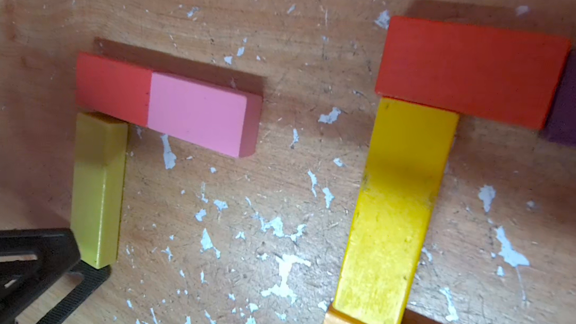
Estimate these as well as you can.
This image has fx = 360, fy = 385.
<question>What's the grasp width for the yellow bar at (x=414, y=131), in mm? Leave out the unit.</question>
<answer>29</answer>
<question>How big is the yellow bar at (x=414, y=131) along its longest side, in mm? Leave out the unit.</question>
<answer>89</answer>
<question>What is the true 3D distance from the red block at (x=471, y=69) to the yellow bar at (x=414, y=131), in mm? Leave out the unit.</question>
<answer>28</answer>
